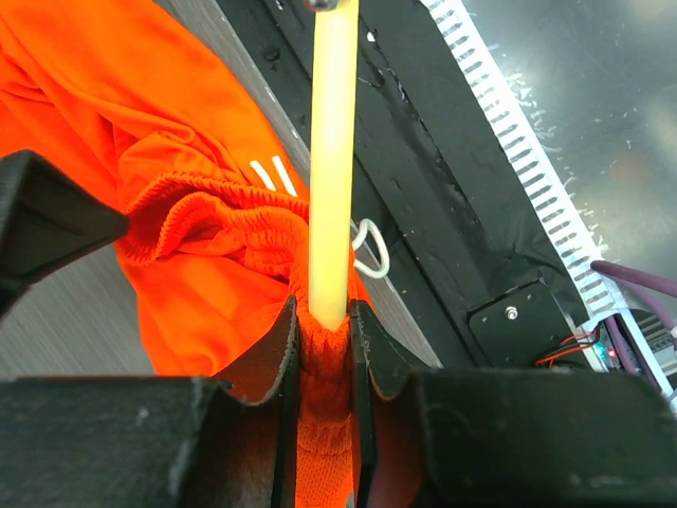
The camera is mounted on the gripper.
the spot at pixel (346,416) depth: 5.1 inches
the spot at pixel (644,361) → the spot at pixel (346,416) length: 13.1 inches
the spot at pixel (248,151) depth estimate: 13.1 inches
